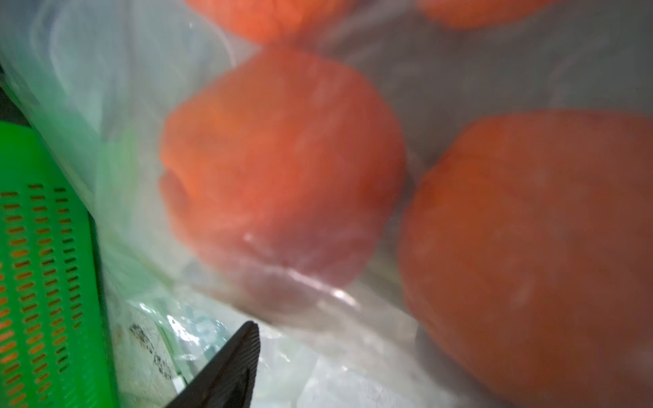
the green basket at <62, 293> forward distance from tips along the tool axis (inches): 2.3
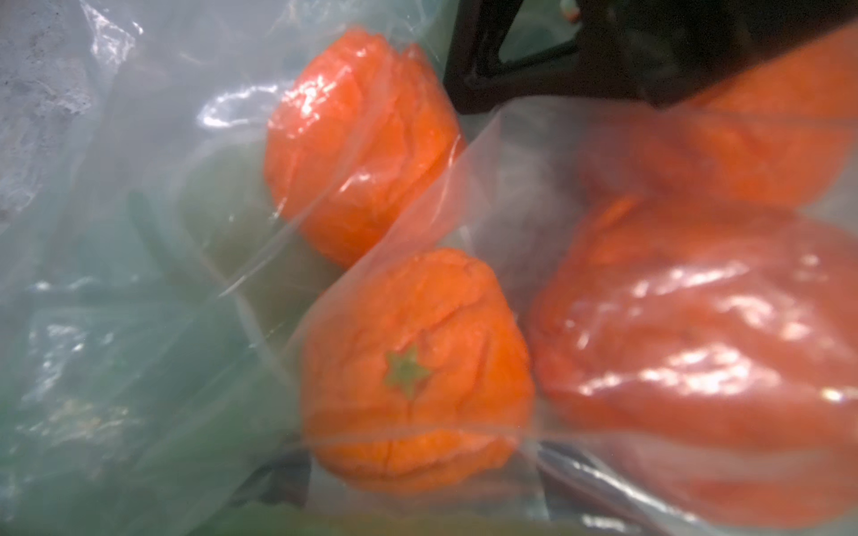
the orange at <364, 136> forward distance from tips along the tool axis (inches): 1.2
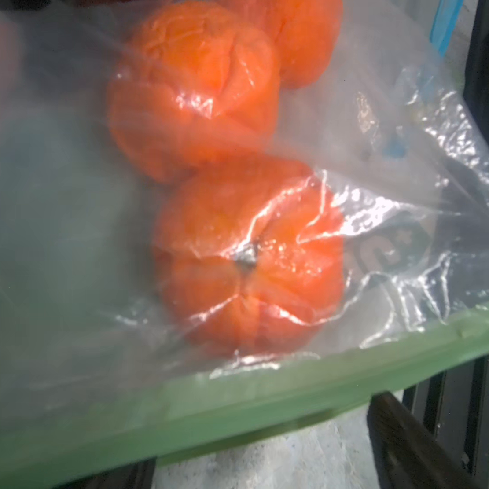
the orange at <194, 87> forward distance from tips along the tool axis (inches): 1.6
